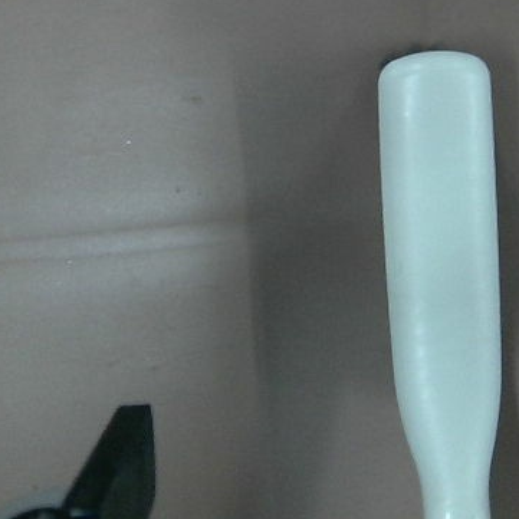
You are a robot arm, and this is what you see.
How far must the fingertips go to be at the brush handle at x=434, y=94?
a. 23cm
b. 11cm
=> b. 11cm
